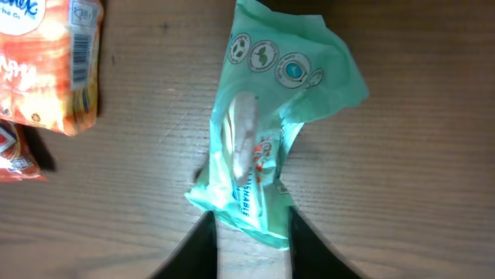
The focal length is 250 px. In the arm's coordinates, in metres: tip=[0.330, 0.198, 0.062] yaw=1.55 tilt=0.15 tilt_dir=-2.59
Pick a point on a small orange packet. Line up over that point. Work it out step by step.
Small orange packet: pixel (19, 167)
Going straight down, the gripper lands at: (254, 159)
Gap right in the picture ≈ -0.150 m
Gap up in the picture ≈ -0.005 m
Picture right, in the arm's axes = (cos(yaw), sin(yaw)) = (cos(1.55), sin(1.55)) = (0.021, 1.000)
Picture up, in the arm's axes = (-sin(yaw), cos(yaw)) = (-1.000, 0.021)
Move = gap right · picture right + gap up · picture up = -0.150 · (0.021, 1.000) + (-0.005) · (-1.000, 0.021) = (0.002, -0.150) m
Target = tip + move = (0.330, 0.198) + (0.002, -0.150) = (0.332, 0.048) m
Distance to move = √(0.002² + (-0.150)²) = 0.150 m
Lined up before moving (within 0.02 m)? 0.150 ≥ 0.02, so no
